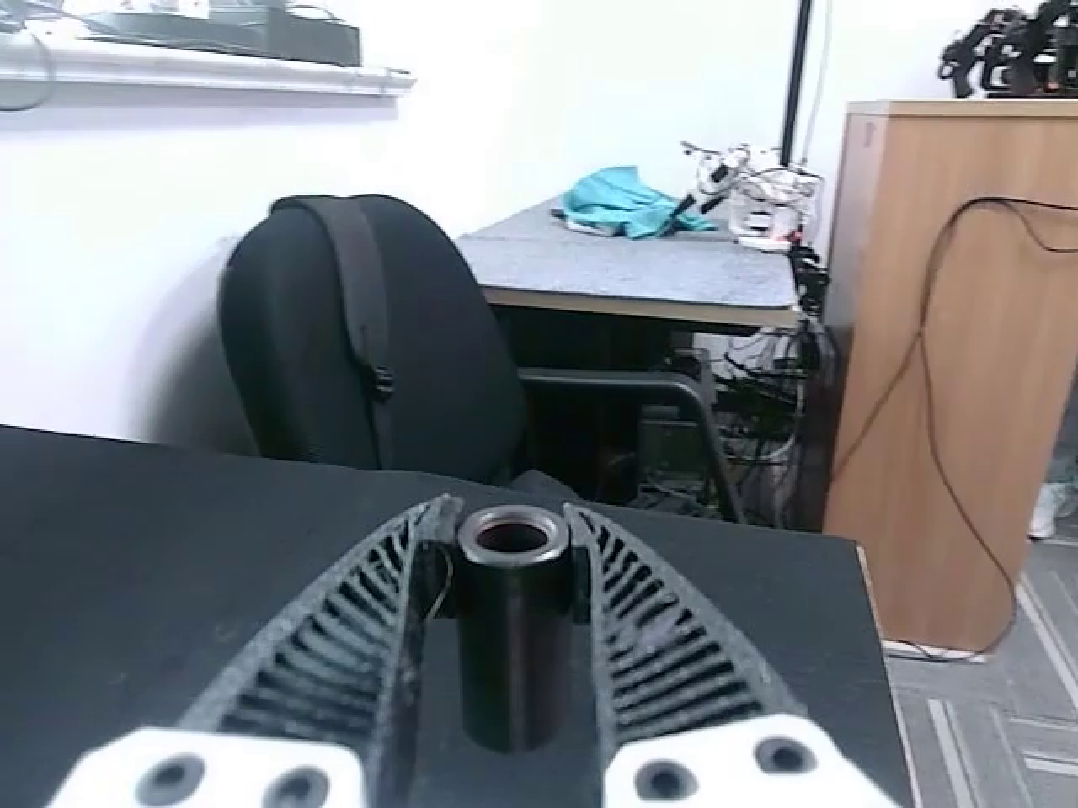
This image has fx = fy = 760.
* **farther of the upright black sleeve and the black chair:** black chair
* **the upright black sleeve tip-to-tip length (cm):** 4.2
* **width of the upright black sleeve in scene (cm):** 1.8
